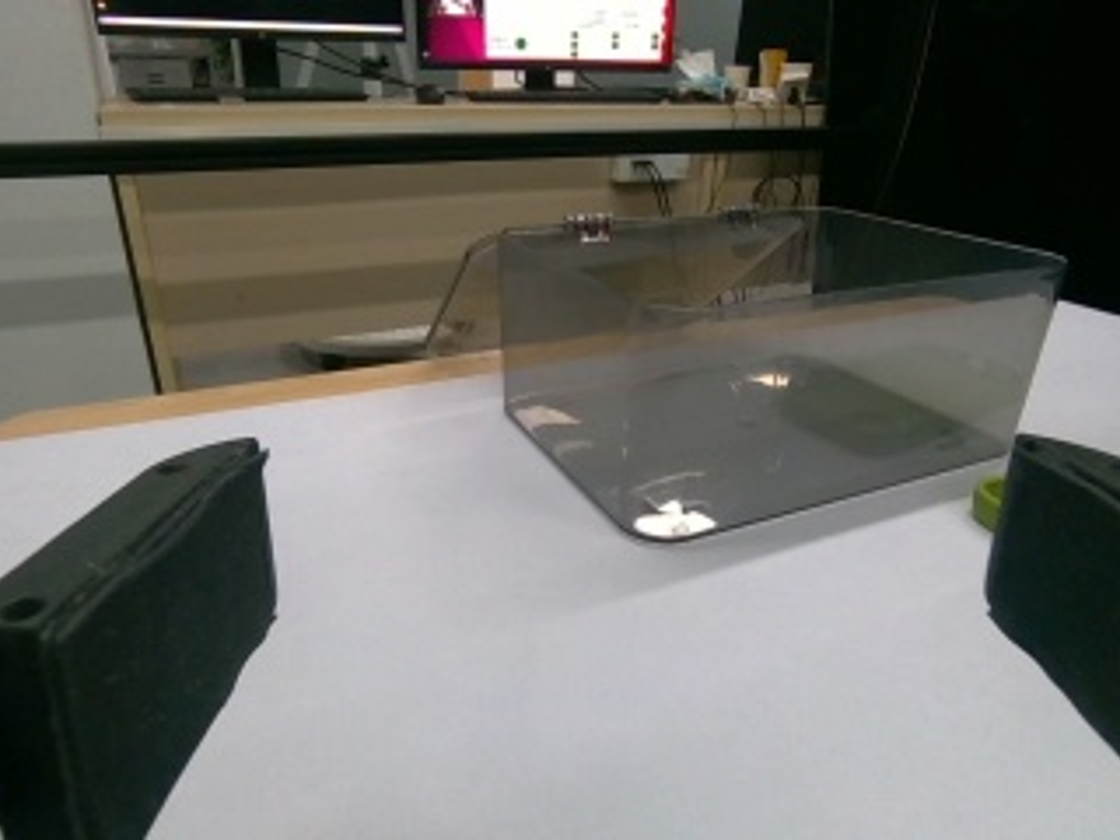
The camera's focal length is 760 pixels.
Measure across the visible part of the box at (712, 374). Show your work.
True span ≈ 25.4 cm
Opposite edges: (506, 383), (1034, 360)
Apparent span = √((1034 - 506)² + (383 - 360)²) = 529 px
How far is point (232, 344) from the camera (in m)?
1.419
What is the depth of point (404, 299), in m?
1.515
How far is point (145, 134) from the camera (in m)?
1.206
